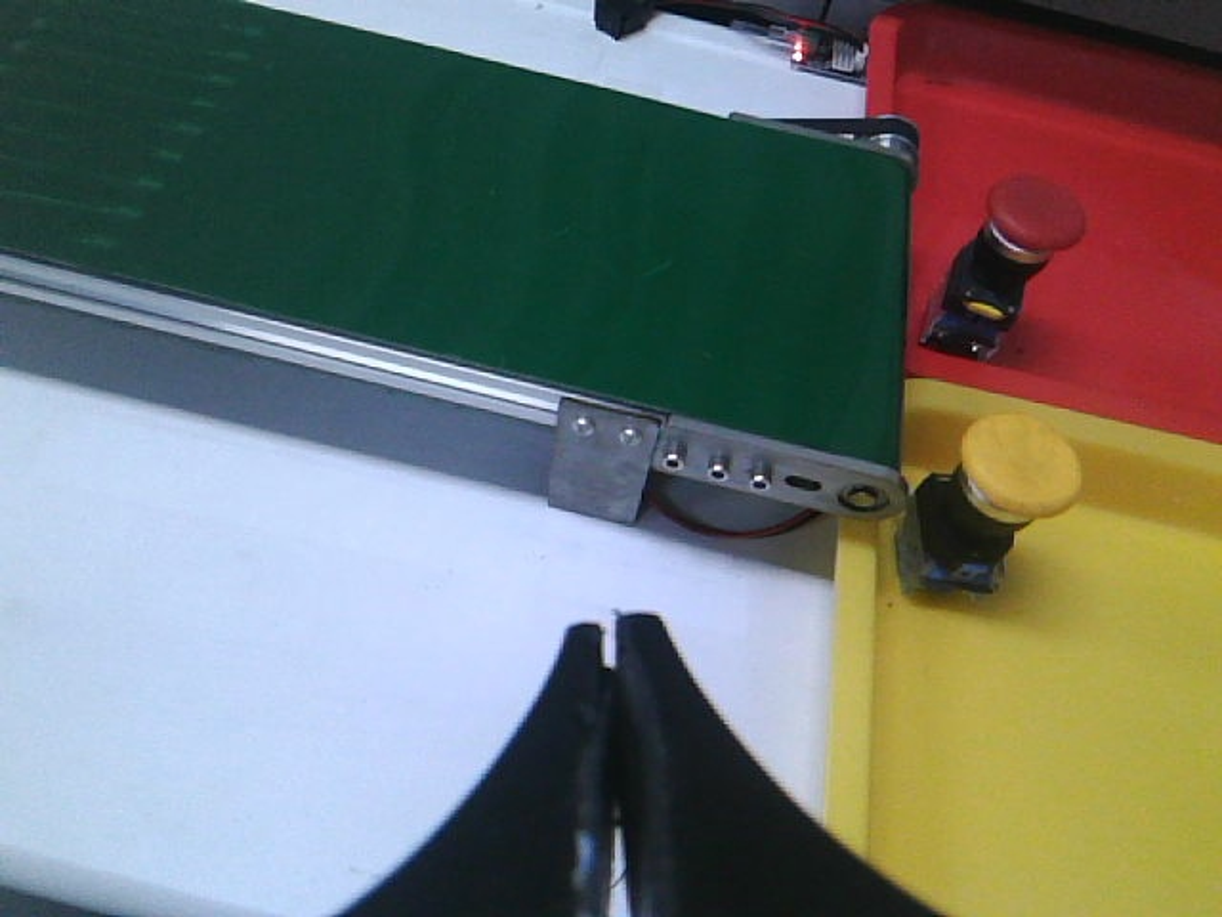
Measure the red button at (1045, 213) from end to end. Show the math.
Actual span ~ 3.7 cm
Edge pixels: (990, 213), (1085, 213)
Apparent span = 1085 - 990 = 95 px
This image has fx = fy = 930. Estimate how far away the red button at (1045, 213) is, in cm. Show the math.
Depth = focal length * actual span / apparent span = 930 * 3.7 / 95 = 36.2 cm
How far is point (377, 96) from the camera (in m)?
0.36
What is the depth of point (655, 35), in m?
0.52
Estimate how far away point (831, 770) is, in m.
0.29
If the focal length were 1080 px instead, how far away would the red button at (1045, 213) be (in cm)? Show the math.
Depth = focal length * actual span / apparent span = 1080 * 3.7 / 95 = 42.1 cm
